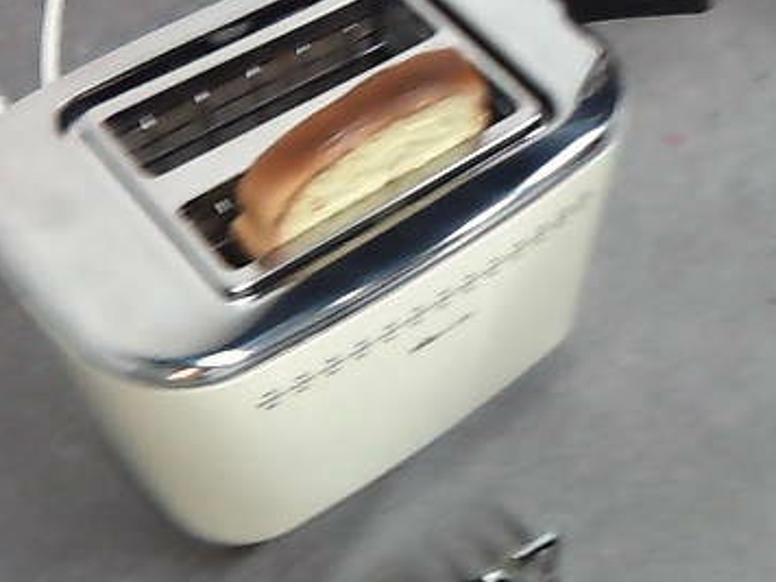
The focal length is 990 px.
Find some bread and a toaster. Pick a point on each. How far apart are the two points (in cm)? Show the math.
Bread: pixel (421, 105), depth ≈ 35.4 cm
Toaster: pixel (262, 386), depth ≈ 35.7 cm
Offset across the image ≈ 11.6 cm
Depth offset = 35.7 − 35.4 = 0.3 cm
Distance = √(offset across the image² + depth offset²) = √(11.6² + 0.3²) = 11.6 cm
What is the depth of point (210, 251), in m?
0.354
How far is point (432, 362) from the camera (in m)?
0.431
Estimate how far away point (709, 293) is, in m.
0.586
